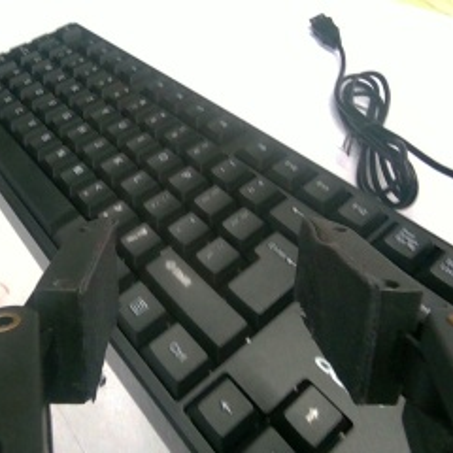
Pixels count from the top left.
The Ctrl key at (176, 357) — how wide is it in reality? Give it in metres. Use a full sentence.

For the Ctrl key at (176, 357), the width is 0.020 m.

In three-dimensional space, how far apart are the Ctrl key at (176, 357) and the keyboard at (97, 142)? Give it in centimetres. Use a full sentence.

The direct distance between the Ctrl key at (176, 357) and the keyboard at (97, 142) works out to 12.8 cm.

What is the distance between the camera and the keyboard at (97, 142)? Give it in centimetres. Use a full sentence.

The camera sees the keyboard at (97, 142) at a depth of 22.3 cm.

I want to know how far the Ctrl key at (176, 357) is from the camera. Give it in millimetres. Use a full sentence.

The z-distance from the camera to the Ctrl key at (176, 357) is 143 mm.

